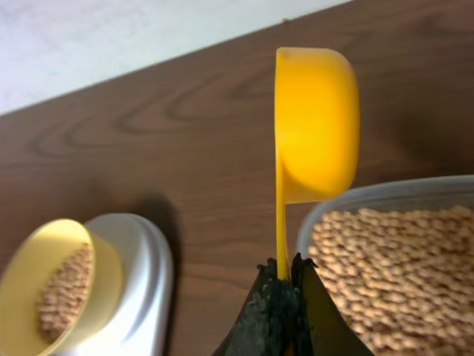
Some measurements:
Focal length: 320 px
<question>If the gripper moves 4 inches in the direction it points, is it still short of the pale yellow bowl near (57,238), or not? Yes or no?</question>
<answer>Yes</answer>
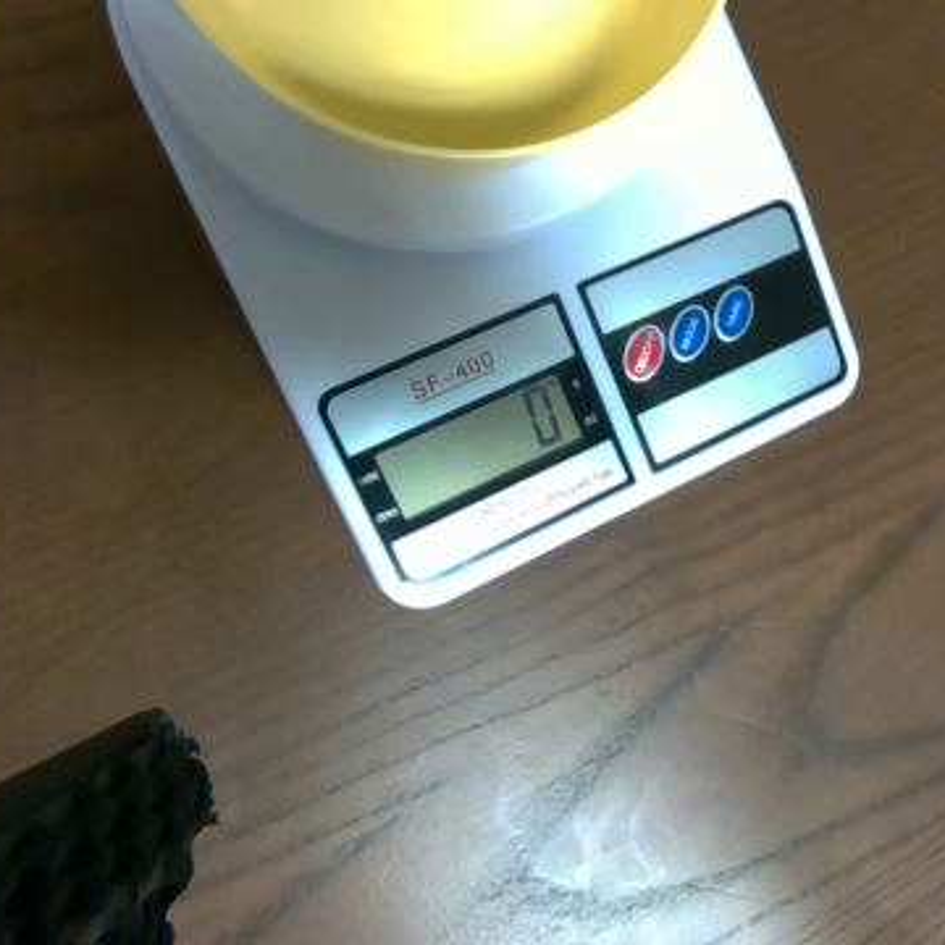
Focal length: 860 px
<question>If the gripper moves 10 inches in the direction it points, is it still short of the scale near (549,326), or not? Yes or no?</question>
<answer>No</answer>
